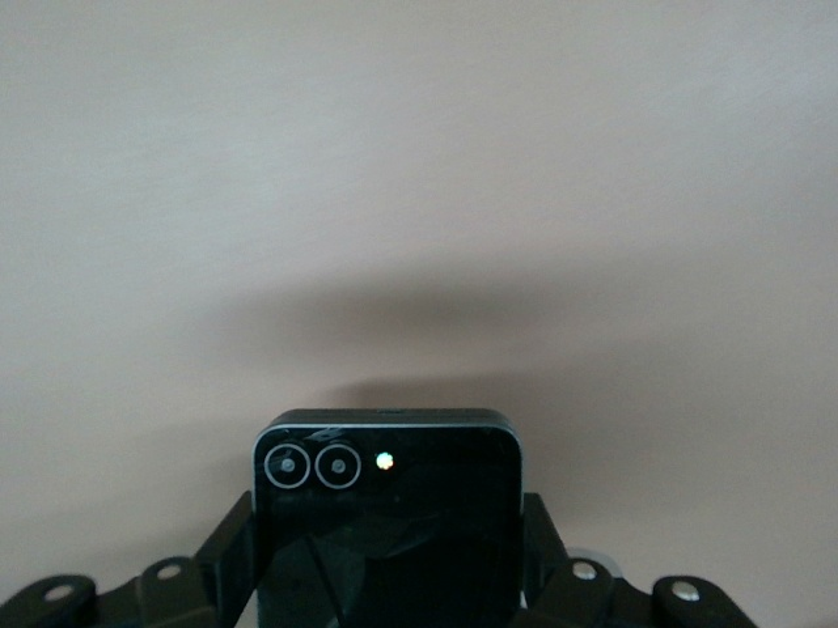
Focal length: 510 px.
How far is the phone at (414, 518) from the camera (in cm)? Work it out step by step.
Real size ≈ 7.2 cm
Opposite edges: (255, 518), (521, 518)
Size in the image = 521 - 255 = 266 px
Depth = focal length * real size / size in the image = 510 * 7.2 / 266 = 13.8 cm
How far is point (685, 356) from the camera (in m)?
0.228
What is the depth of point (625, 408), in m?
0.228
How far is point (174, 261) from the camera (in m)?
0.190
